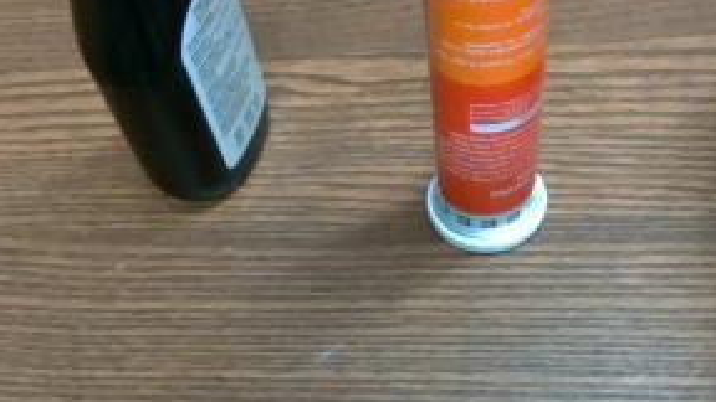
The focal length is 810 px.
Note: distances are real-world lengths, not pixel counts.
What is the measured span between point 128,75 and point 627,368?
5.78 inches

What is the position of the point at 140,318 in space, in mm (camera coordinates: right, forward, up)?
(-62, 230, -34)

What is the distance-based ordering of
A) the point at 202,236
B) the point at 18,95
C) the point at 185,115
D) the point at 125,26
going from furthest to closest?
the point at 18,95, the point at 202,236, the point at 185,115, the point at 125,26

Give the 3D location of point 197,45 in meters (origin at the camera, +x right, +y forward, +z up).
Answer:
(-0.041, 0.213, 0.039)

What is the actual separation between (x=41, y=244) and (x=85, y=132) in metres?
0.046

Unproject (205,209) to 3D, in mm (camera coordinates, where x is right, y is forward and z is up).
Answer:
(-47, 251, -3)

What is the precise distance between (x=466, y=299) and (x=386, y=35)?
0.365 feet

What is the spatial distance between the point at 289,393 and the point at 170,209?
0.076 m

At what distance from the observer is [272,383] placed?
21.1 centimetres

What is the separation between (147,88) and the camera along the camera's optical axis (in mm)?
212

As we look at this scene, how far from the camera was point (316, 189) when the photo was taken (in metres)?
0.250

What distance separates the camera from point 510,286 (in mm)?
219

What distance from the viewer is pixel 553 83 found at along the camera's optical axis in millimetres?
264

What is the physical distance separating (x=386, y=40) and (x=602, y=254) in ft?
0.367

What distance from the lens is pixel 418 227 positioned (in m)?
0.236

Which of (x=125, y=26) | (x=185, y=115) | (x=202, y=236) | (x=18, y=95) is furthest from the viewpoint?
(x=18, y=95)

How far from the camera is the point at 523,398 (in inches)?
7.84

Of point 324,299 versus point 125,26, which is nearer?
point 125,26

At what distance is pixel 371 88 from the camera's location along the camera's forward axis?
0.898ft

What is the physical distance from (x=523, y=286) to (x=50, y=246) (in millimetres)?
143

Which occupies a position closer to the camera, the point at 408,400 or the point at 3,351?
the point at 408,400

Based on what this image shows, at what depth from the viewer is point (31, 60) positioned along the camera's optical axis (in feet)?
1.004

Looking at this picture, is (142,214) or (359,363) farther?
(142,214)
